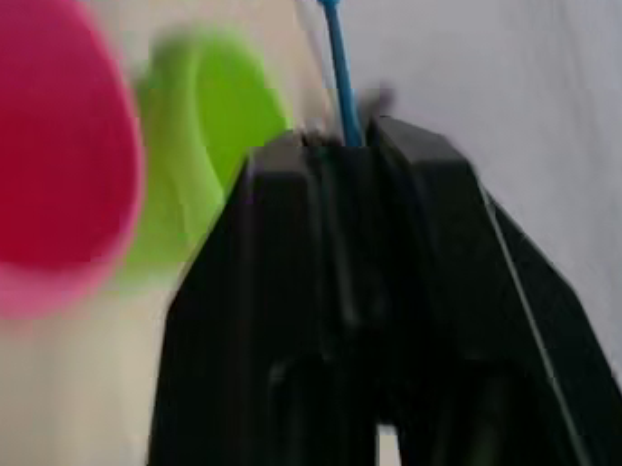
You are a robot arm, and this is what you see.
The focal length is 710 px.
lens-to-spot at 617,136 distance - 72.7 cm
which farther the spot at 228,230 vs the spot at 597,33 - The spot at 597,33
camera range to the spot at 528,15 - 71.0 cm
farther item, the spot at 498,46 vs the spot at 566,313 - The spot at 498,46
est. distance the spot at 528,15 to the spot at 498,46 - 4.2 cm
camera range to the spot at 248,64 - 33.3 cm
